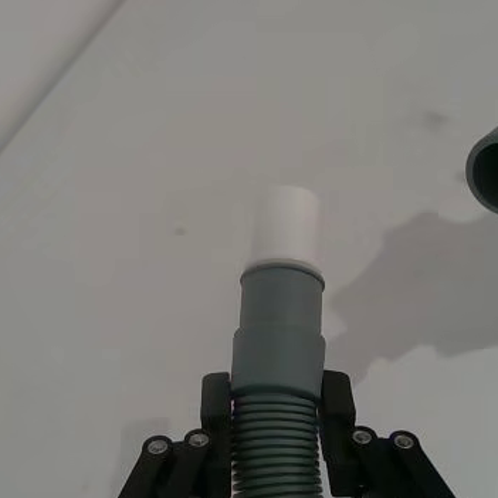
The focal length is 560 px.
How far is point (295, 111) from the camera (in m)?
0.410
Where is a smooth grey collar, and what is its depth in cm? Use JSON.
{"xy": [281, 319], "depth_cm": 15.7}
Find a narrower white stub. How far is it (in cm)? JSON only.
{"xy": [292, 224], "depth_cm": 17.2}
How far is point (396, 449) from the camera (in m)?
0.141
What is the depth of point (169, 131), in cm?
42.1
